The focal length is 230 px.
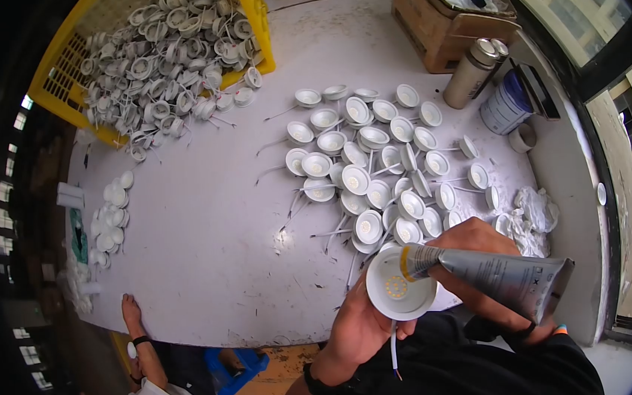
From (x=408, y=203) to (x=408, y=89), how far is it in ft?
1.095

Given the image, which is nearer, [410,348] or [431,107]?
[410,348]

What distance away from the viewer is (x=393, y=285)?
0.206 meters

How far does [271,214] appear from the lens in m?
0.576

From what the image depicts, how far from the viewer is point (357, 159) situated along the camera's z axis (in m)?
0.550

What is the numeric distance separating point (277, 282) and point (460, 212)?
501 mm

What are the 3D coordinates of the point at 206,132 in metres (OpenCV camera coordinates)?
(-0.358, -0.209, 0.662)

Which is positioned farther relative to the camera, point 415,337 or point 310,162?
point 310,162

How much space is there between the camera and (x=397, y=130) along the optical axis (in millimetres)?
553

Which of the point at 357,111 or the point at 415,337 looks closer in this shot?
the point at 415,337

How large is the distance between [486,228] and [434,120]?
49.2 centimetres

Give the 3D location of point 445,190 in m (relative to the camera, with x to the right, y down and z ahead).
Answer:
(0.317, -0.019, 0.500)

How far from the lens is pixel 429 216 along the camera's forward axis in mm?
475

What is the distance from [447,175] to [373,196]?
0.714ft

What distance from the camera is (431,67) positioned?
550mm

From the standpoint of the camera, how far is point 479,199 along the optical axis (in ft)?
1.662

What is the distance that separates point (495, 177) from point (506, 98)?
23.2cm

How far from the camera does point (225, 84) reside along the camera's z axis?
0.660 metres

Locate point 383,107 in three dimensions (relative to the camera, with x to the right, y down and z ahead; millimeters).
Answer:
(174, -239, 554)

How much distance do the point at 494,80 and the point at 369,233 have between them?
2.301ft

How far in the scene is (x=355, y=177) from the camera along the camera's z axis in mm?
514
